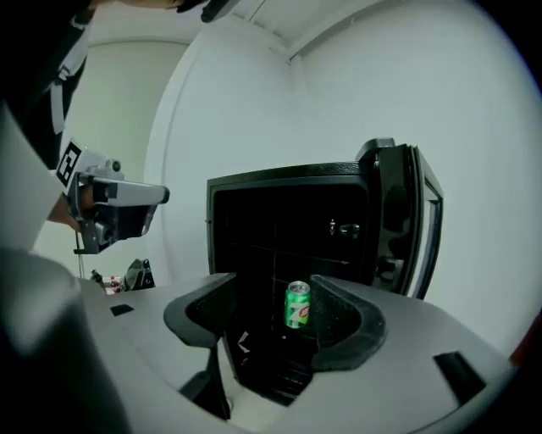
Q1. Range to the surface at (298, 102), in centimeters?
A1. 96.1

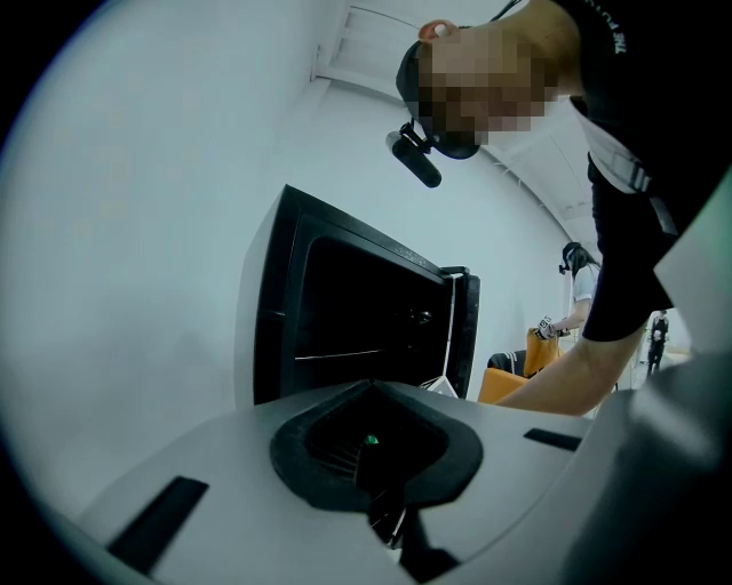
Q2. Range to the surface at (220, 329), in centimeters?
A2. 65.7

